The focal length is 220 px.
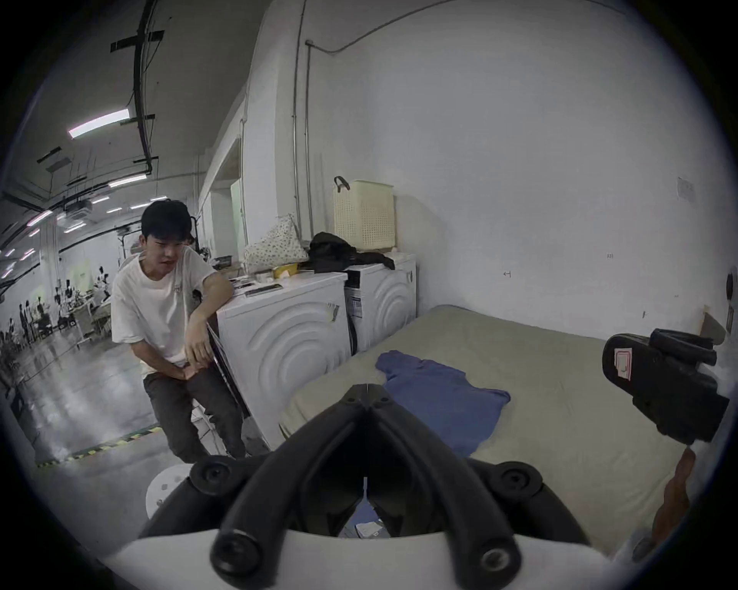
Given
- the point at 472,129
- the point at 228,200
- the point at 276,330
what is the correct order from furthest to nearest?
the point at 228,200
the point at 472,129
the point at 276,330

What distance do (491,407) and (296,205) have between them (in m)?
1.799

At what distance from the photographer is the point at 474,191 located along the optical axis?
1145 millimetres

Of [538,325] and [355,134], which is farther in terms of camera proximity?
[355,134]

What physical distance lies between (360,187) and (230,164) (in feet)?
8.953

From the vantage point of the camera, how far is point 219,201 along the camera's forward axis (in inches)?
137.49

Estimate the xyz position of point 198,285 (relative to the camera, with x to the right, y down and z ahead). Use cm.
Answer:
(-67.5, -4.0, 68.7)

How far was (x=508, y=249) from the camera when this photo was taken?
43.49 inches

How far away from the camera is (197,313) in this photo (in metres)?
0.553

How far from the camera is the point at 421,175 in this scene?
134.7 cm

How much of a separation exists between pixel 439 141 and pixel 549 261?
1.027 m

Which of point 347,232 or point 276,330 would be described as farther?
point 347,232

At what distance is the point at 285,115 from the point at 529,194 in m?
1.900

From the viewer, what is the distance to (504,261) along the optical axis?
114.0 cm

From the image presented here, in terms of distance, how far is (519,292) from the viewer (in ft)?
3.655

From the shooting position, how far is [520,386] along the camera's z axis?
60.8 centimetres

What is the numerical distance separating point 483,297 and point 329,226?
1.400 m

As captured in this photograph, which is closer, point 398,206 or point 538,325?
point 538,325

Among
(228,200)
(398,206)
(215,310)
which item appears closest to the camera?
(215,310)

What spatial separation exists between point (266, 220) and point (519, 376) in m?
2.001

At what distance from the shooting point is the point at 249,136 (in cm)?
163.5

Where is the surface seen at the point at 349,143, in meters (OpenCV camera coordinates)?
(-0.181, -1.393, 1.665)

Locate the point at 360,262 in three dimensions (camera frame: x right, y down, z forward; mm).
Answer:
(-47, -175, 1125)
